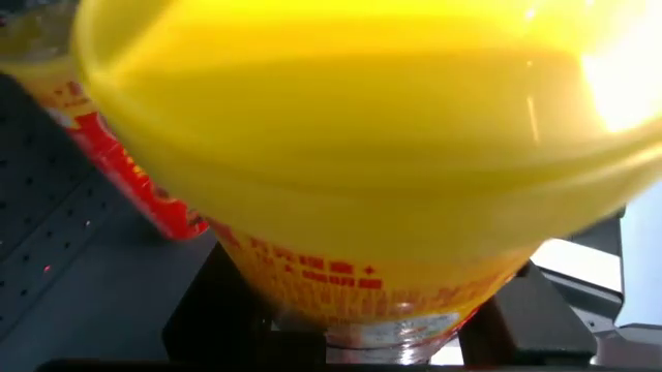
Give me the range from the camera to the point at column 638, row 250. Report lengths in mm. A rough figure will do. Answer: 426 millimeters
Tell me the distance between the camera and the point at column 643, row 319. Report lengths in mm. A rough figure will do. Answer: 390 millimeters
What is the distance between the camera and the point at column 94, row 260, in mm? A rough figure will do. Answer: 329 millimeters
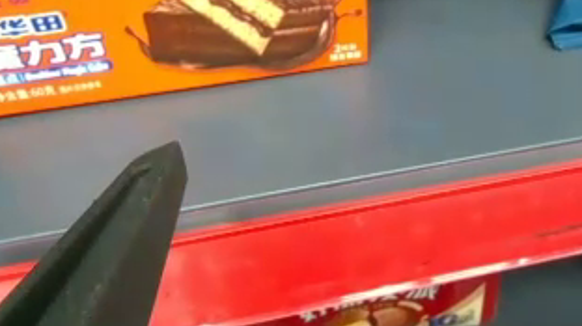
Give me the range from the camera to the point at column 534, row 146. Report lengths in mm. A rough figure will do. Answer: 235 millimeters
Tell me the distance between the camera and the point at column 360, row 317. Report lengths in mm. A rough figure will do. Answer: 621 millimeters
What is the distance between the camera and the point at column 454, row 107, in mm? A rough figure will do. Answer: 261 millimeters
